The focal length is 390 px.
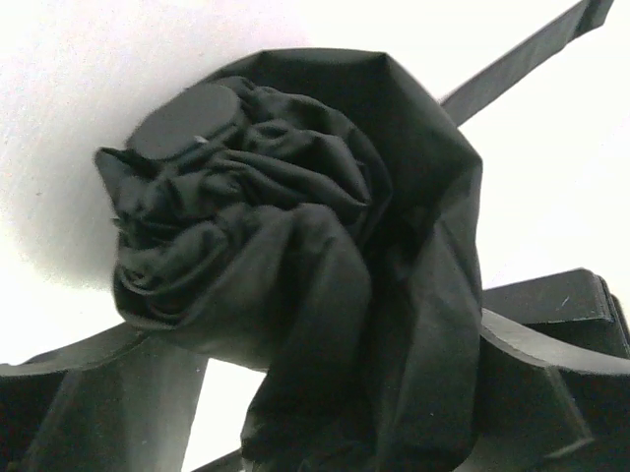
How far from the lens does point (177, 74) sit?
0.096 meters

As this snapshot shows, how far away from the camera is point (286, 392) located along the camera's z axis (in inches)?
3.64

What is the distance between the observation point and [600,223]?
67.5 cm

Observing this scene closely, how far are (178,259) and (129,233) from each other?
14 millimetres

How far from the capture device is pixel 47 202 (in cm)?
9.2

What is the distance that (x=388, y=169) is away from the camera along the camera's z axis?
0.104 metres

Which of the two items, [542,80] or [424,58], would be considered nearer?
[424,58]

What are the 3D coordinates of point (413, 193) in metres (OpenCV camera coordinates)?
(0.026, -0.011, 0.101)

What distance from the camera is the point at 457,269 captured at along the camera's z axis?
7.8 centimetres

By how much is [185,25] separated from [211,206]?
0.149 ft

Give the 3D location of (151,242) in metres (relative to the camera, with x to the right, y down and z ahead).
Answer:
(-0.035, 0.002, 0.081)

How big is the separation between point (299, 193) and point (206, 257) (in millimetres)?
25

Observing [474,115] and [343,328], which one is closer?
[343,328]

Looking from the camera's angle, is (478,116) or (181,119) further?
(478,116)

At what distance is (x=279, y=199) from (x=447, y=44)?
0.130 metres

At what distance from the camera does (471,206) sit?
0.086 metres

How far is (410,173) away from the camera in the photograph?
101mm

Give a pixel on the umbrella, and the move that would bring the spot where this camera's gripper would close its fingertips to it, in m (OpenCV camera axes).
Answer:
(296,247), offset (-0.002, -0.015, -0.068)
